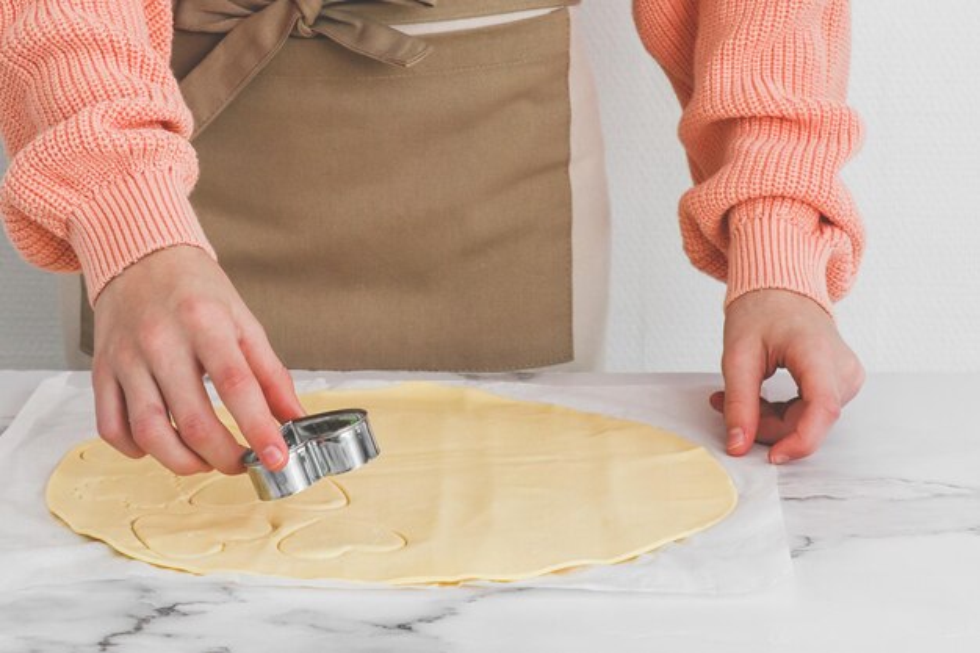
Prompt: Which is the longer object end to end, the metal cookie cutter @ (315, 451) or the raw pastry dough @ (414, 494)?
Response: The raw pastry dough

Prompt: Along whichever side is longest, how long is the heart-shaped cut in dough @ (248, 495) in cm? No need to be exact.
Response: Around 9cm

